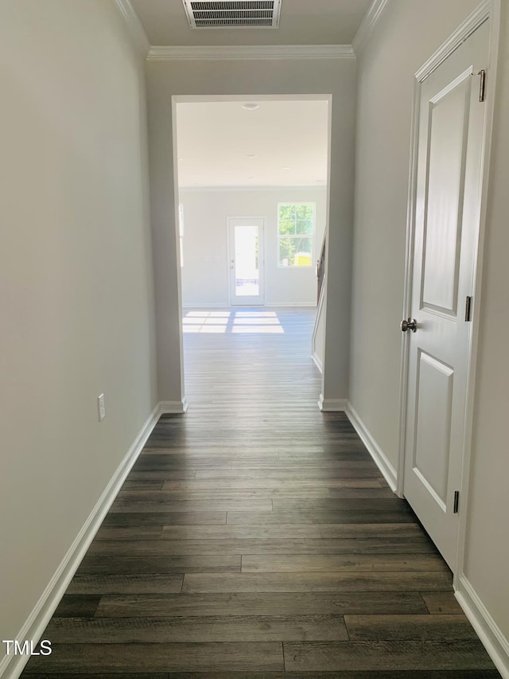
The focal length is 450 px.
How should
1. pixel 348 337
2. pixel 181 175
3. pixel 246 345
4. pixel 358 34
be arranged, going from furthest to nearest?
pixel 181 175
pixel 246 345
pixel 348 337
pixel 358 34

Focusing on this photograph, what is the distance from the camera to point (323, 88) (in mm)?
3359

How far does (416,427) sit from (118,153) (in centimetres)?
223

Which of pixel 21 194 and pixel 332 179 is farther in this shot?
pixel 332 179

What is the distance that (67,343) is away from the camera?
6.10 ft

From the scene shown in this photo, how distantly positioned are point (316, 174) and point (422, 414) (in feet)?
25.1

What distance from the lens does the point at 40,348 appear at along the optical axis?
162 centimetres

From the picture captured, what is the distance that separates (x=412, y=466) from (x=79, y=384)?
1641 mm

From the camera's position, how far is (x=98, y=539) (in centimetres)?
209

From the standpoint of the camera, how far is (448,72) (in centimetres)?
179

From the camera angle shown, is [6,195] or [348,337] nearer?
[6,195]

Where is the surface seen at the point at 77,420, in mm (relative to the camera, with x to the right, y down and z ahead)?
(-772, 354, 1976)

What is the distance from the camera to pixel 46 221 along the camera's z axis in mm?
1675

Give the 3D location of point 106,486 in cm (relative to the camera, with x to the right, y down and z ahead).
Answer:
(-77, 77, 236)

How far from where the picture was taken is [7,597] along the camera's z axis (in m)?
1.37

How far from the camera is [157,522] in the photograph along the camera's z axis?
7.29ft

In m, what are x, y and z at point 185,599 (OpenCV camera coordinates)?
(-0.26, 0.98, 1.71)

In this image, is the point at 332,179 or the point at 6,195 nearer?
the point at 6,195

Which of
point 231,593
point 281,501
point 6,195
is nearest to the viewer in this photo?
point 6,195

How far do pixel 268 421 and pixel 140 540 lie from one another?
65.6 inches

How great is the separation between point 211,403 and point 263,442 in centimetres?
99

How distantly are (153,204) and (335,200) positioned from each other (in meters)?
1.40

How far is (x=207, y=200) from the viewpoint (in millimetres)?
10758
